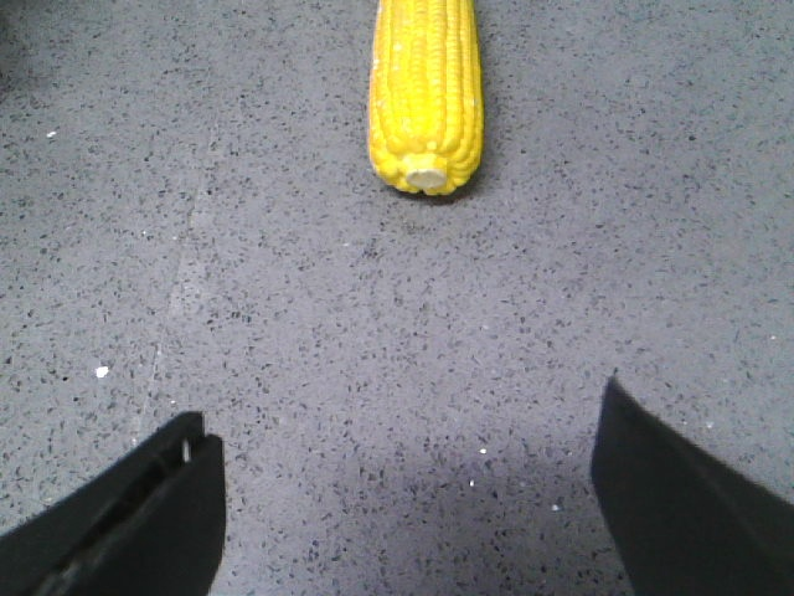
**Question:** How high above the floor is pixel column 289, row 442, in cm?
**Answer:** around 0.0 centimetres

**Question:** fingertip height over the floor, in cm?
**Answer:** around 12.0 centimetres

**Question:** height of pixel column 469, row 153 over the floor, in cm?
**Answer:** around 3.0 centimetres

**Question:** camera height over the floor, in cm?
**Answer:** around 23.8 centimetres

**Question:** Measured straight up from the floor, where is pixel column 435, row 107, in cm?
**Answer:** around 4.4 centimetres

